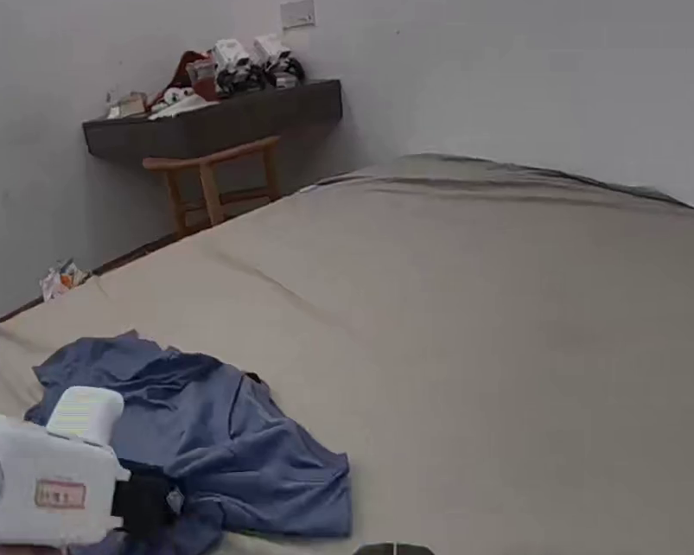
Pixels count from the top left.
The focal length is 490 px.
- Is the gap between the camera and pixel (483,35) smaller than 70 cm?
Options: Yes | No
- No
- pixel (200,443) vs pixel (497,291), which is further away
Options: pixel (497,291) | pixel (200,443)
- pixel (497,291)
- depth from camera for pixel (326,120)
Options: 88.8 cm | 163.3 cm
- 163.3 cm
